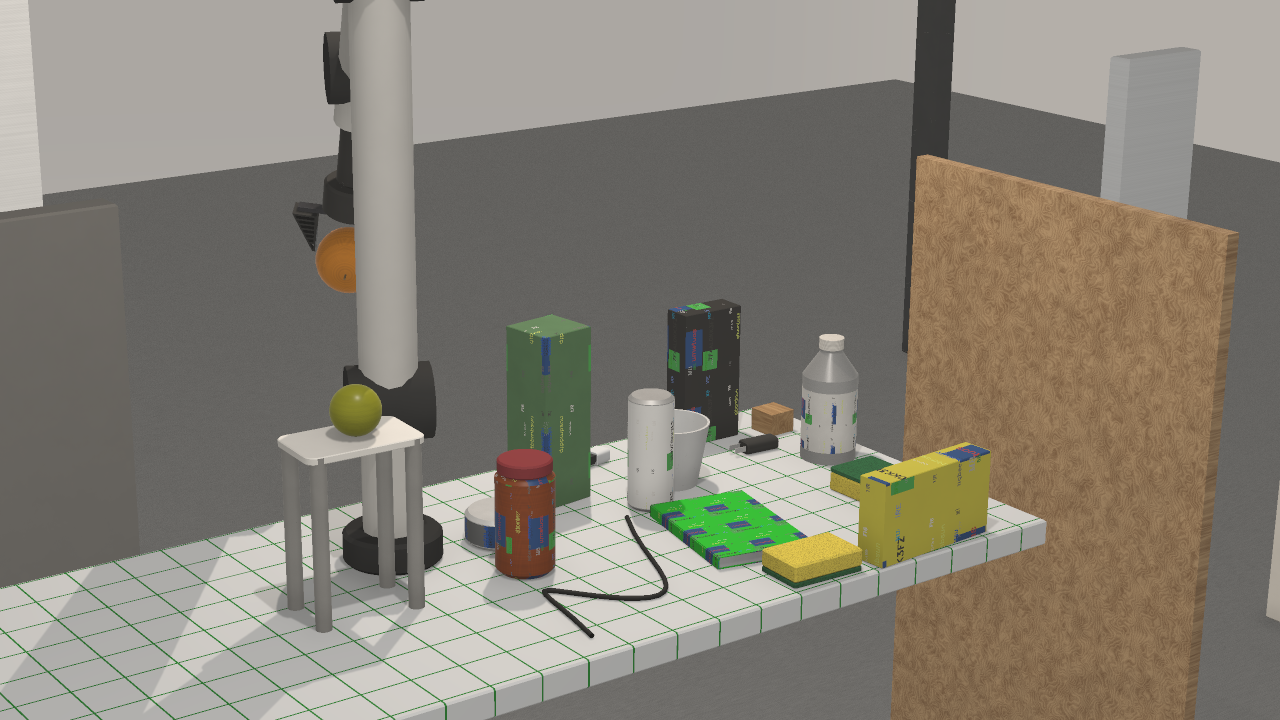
line length the spot at (897,467) to the block near (772,419):
40cm
distance from camera to the jar near (524,514):
230cm
the block near (772,419) depth from viewpoint:
277cm
proximity winner the spot at (139,345) vs the bottle near (829,405):
the bottle near (829,405)
direct distance the spot at (808,446)–the jar near (524,514):
50cm
far object the spot at (1267,405) vs the spot at (926,447):
the spot at (1267,405)
the spot at (808,446) depth from viewpoint:
268cm
